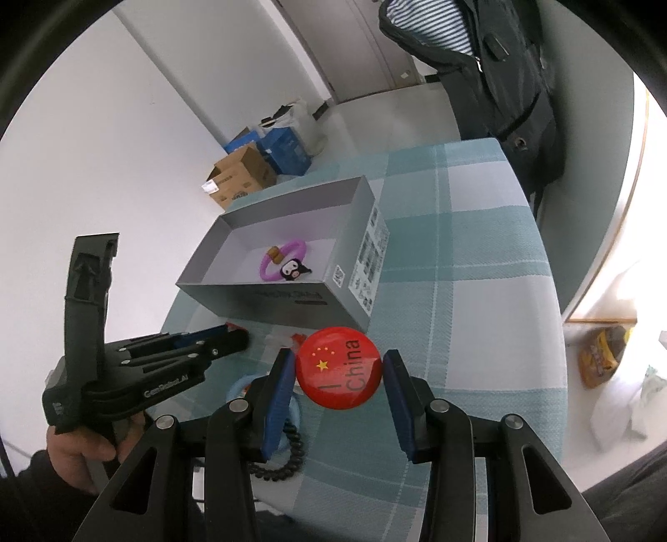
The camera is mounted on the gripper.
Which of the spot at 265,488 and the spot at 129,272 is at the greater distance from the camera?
spot at 129,272
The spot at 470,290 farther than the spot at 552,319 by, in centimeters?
3.9
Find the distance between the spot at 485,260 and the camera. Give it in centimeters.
16.1
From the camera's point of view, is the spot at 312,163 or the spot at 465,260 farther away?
spot at 312,163
